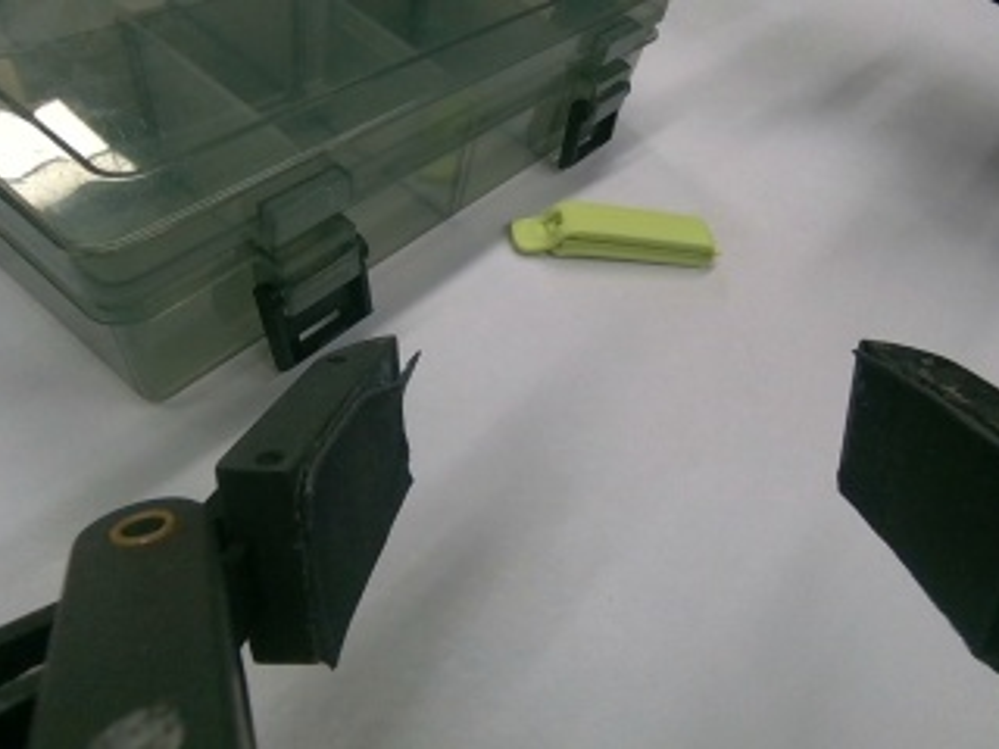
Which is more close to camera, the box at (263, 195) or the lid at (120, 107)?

box

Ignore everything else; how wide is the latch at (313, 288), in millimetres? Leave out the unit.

26

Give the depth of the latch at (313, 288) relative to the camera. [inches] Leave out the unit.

5.7

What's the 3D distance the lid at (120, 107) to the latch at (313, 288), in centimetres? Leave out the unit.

7.5

